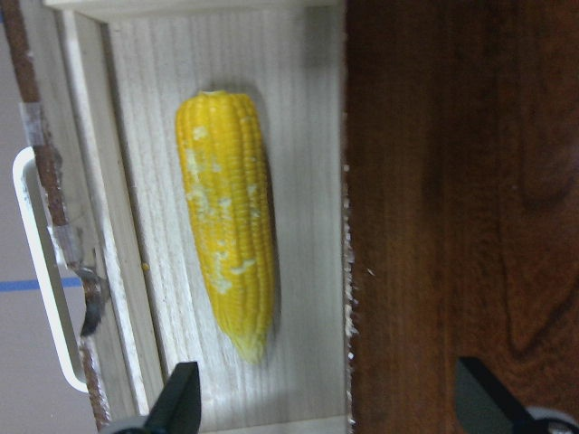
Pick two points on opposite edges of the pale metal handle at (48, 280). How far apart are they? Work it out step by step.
True size: about 15.6 cm
Opposite edges: (20, 152), (73, 387)
Apparent size = sqrt((73 - 20)^2 + (387 - 152)^2) = 241 px
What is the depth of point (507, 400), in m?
0.12
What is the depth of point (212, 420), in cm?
32.7
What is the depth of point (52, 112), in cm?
20.4
